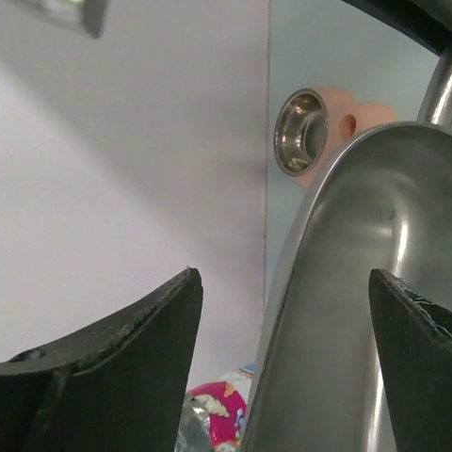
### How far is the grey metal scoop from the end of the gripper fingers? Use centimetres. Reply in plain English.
That's about 6.5 cm.

